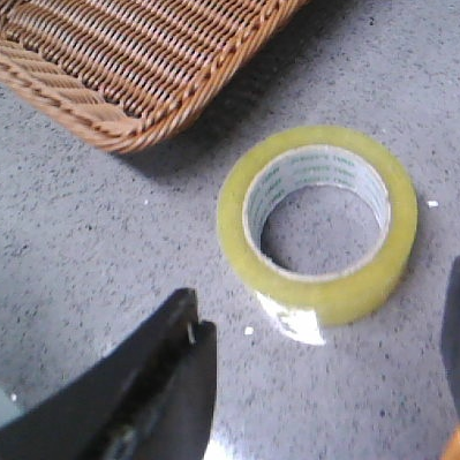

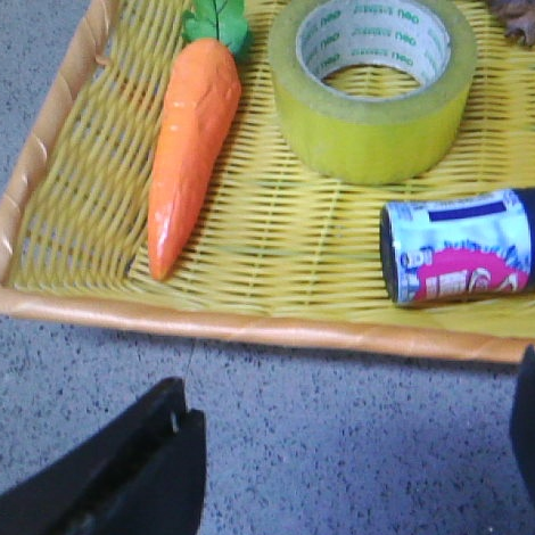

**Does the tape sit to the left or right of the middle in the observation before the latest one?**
Right

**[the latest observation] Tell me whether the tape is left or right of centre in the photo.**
Right

